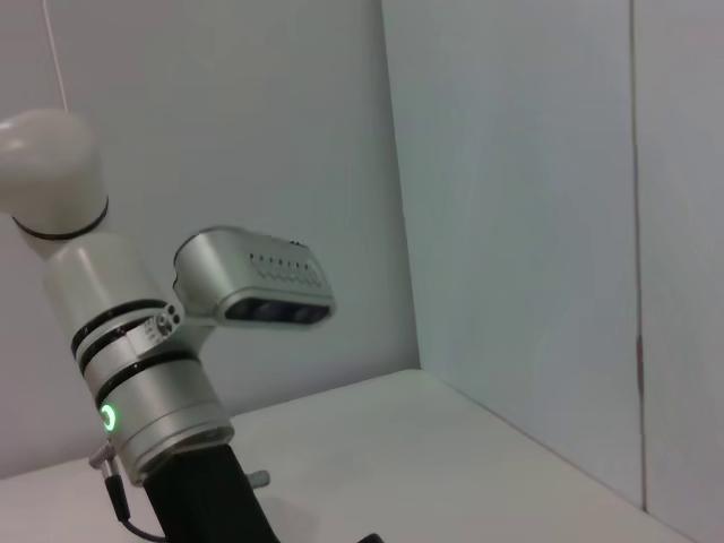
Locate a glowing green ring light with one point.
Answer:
(109, 417)

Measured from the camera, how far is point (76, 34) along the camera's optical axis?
692 millimetres

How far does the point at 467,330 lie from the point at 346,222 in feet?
0.684

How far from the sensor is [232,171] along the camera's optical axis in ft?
2.596

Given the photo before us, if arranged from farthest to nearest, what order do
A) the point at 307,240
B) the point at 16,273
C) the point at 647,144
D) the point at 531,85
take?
1. the point at 307,240
2. the point at 16,273
3. the point at 531,85
4. the point at 647,144

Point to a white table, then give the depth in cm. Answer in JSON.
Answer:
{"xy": [430, 453], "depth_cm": 71.2}

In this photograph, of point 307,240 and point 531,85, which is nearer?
point 531,85

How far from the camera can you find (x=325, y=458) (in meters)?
0.726

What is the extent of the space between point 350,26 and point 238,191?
23.4 centimetres

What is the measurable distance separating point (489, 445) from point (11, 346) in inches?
20.33

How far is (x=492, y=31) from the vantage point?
24.24 inches

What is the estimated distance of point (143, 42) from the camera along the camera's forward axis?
2.362 feet

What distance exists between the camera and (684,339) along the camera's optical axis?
48.9 centimetres

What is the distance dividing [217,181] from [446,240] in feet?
0.887

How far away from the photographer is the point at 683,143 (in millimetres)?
453

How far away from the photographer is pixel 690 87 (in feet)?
1.441

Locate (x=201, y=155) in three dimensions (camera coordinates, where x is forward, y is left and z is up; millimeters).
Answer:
(773, 188, 133)

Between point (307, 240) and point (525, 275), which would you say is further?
point (307, 240)

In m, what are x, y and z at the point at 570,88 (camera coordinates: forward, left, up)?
(0.540, -0.157, 0.145)
